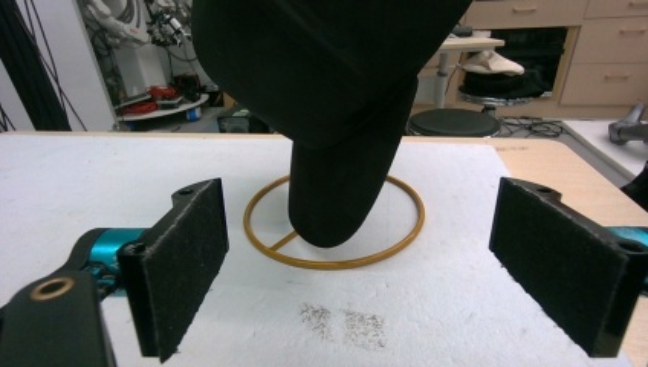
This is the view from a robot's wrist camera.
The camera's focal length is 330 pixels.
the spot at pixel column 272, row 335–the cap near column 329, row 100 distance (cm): 13
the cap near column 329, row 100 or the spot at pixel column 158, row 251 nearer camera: spot at pixel column 158, row 251
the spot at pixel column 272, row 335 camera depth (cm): 19
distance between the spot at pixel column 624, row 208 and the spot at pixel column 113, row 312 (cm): 44
